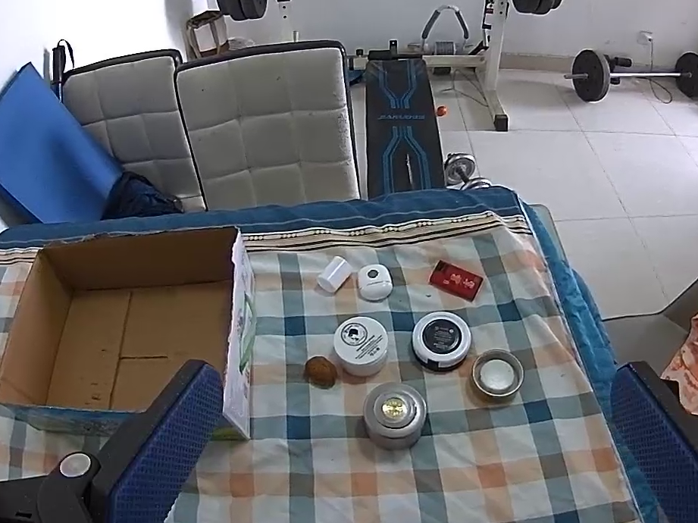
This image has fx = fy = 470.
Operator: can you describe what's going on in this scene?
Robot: a table with a checked cloth holds a cardboard box and a scatter of small items, including round containers, a red packet and a brown roundish object. two dark gripper fingers reach in from the bottom corners. behind the table are padded chairs and some gym gear on a tiled floor.
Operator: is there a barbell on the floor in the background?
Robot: yes, there's a barbell on the tiled floor at the back right.
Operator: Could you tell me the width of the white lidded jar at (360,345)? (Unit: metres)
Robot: 0.07
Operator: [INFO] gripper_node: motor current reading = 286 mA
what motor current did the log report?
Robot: 286 mA
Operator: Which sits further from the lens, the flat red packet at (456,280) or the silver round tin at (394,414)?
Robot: flat red packet
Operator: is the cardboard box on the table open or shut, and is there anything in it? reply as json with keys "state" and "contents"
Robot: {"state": "open", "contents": "empty"}
